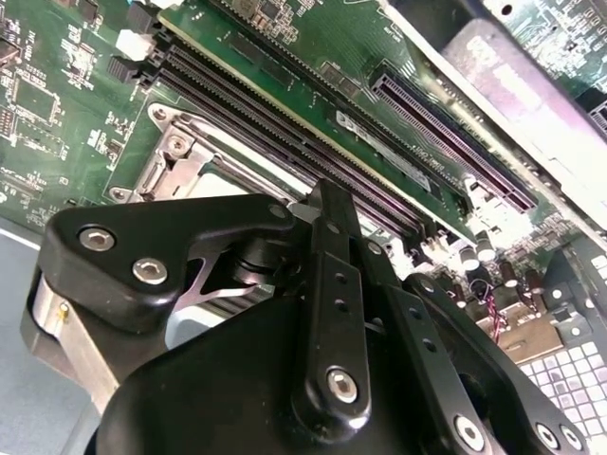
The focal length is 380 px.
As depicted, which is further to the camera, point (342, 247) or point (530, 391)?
point (342, 247)

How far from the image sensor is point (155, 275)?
7.2 centimetres

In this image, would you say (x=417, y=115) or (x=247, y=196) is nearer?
(x=247, y=196)

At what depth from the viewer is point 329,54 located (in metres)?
0.13

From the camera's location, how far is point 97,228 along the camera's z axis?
7.5cm

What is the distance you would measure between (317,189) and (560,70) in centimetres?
9.4

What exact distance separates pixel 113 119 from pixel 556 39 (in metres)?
0.17

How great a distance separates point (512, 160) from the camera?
76 millimetres

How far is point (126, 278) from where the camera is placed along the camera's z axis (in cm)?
6.9

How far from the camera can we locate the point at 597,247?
17.1 centimetres

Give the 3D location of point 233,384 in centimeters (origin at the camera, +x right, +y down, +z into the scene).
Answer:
(-1.1, 2.6, 6.2)

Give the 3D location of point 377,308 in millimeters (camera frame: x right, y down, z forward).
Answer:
(19, 21, 96)

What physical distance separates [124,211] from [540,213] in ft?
0.57

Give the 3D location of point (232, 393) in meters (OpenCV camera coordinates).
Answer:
(-0.011, 0.027, 0.060)

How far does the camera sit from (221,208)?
0.10 metres

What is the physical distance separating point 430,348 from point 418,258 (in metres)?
0.10

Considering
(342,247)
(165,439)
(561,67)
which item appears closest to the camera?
(165,439)

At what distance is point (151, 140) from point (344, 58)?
90 millimetres

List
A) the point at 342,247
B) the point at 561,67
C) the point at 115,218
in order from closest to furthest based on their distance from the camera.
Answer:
the point at 115,218
the point at 342,247
the point at 561,67

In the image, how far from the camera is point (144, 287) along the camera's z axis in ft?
0.23

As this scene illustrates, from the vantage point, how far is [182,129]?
0.506ft

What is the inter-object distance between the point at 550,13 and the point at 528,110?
2.97 inches

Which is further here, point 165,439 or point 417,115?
point 417,115
